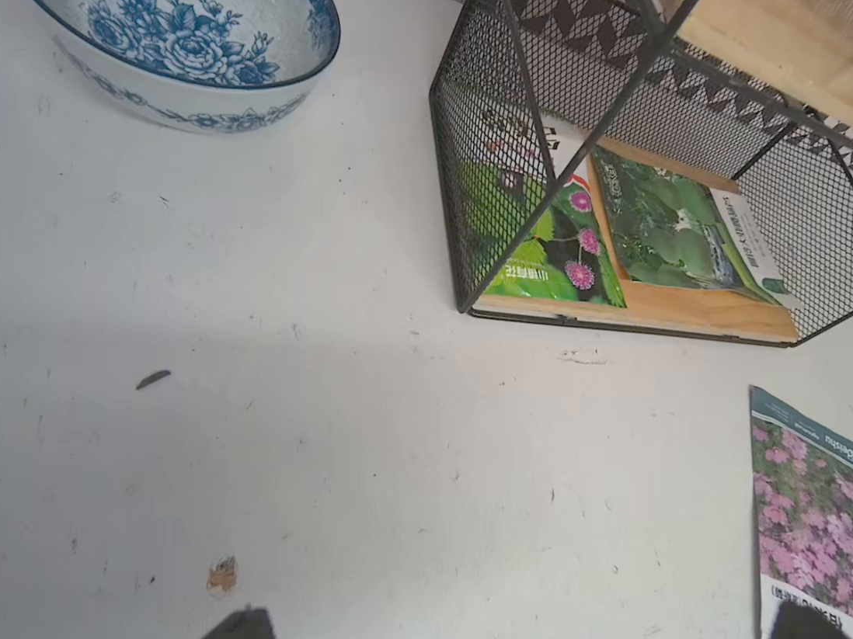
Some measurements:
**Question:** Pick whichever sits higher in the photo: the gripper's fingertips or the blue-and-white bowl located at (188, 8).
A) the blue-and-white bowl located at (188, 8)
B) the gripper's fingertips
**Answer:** A)

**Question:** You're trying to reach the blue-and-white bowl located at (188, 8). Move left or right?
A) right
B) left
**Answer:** B)

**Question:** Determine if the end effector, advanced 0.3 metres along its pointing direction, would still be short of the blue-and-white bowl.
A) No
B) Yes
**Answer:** A)

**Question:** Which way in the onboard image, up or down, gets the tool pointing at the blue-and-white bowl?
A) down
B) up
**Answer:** B)

